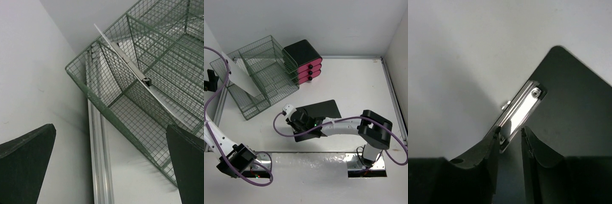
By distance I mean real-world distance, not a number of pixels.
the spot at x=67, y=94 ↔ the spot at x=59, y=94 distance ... 55 mm
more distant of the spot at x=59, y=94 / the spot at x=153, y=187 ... the spot at x=59, y=94
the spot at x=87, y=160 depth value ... 672 mm
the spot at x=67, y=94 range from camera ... 653 mm
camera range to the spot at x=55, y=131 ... 157 mm
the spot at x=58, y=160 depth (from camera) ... 507 mm
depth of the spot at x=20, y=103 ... 420 mm
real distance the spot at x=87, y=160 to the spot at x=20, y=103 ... 348 mm
